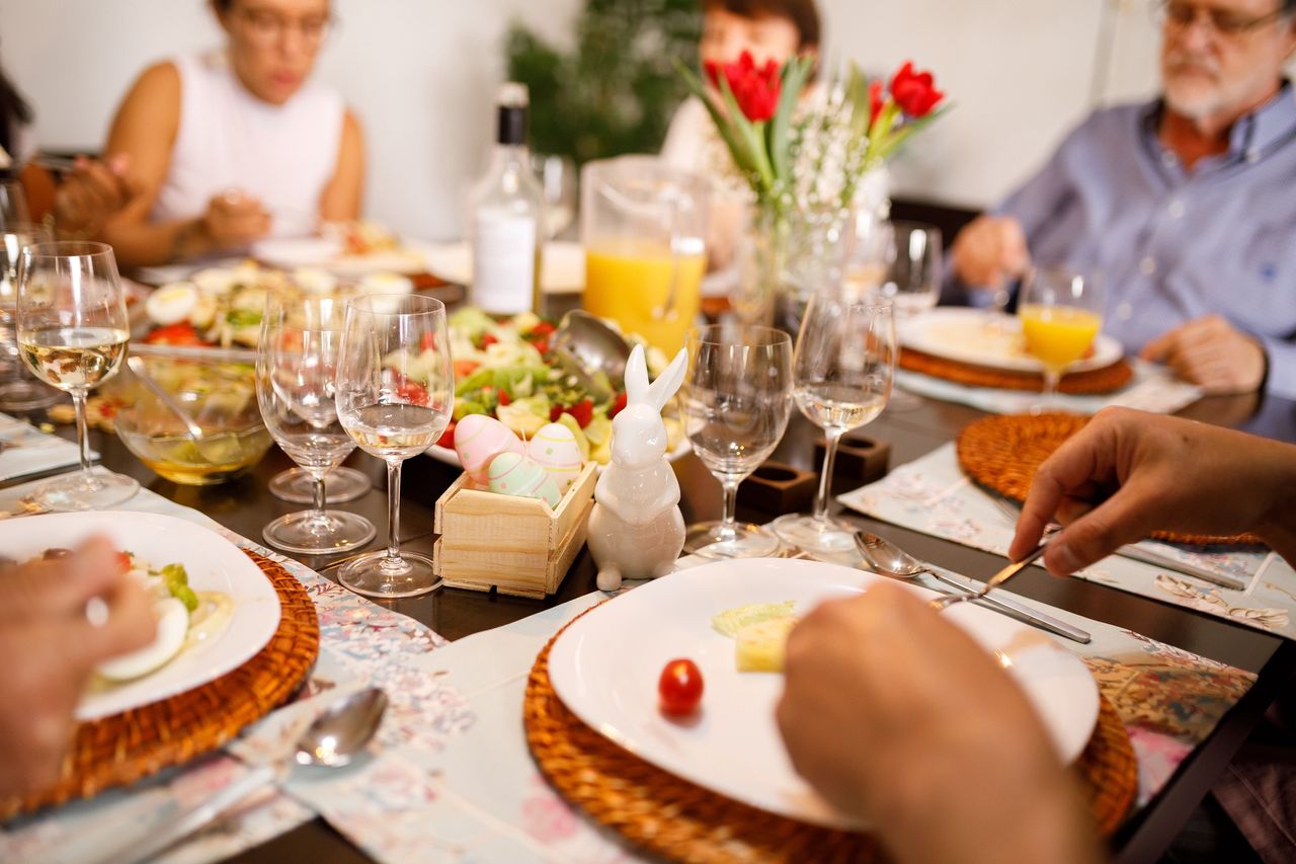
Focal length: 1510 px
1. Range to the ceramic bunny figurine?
90.7 centimeters
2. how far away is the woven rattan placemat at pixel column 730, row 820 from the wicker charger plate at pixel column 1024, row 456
58.6 centimeters
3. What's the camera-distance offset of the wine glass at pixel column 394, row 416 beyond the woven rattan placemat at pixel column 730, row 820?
20.3 centimeters
